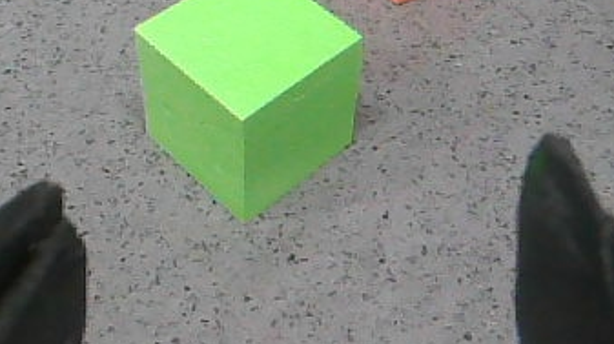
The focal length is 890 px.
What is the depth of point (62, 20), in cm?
41.2
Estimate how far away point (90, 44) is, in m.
0.402
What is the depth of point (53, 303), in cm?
10.1
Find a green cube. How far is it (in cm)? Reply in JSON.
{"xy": [252, 70], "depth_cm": 31.2}
